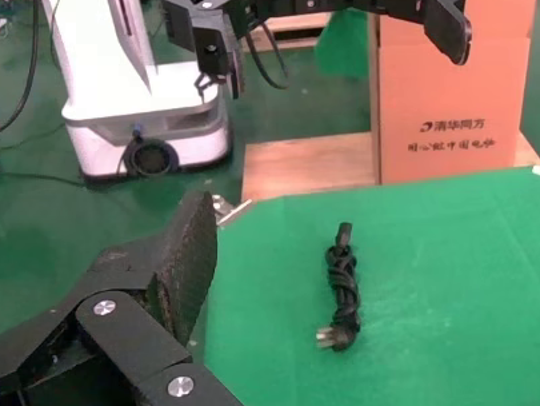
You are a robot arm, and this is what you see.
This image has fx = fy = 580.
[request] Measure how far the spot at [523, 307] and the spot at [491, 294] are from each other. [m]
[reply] 0.041 m
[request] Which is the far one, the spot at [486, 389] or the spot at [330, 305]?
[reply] the spot at [330, 305]
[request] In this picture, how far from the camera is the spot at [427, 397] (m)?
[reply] 0.578 m
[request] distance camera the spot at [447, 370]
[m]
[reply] 0.599 m
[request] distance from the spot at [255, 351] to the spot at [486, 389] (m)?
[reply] 0.252 m
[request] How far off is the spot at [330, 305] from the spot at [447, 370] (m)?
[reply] 0.163 m
